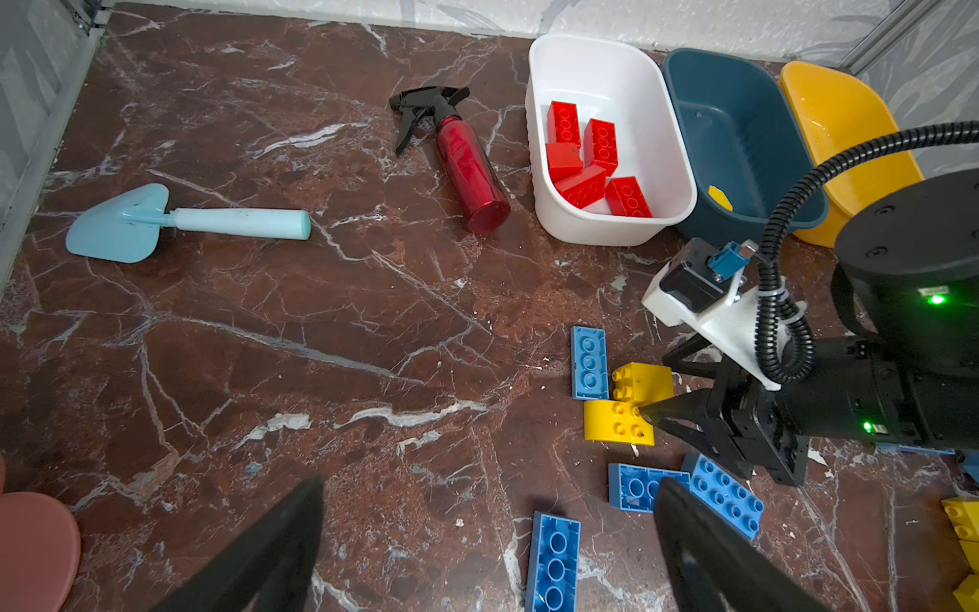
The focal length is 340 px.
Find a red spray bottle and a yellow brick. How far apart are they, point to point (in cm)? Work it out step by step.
Red spray bottle: pixel (467, 167), depth ≈ 33.8 cm
Yellow brick: pixel (613, 422), depth ≈ 30.0 cm
Gap in the image plane ≈ 25.7 cm
Depth gap = 33.8 - 30.0 = 3.8 cm
Straight-line distance = √(gap in the image plane² + depth gap²) = √(25.7² + 3.8²) = 26.0 cm
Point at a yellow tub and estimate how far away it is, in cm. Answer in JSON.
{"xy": [841, 111], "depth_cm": 49.9}
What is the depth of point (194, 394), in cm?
27.3
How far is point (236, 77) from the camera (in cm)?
39.0
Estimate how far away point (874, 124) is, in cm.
47.0
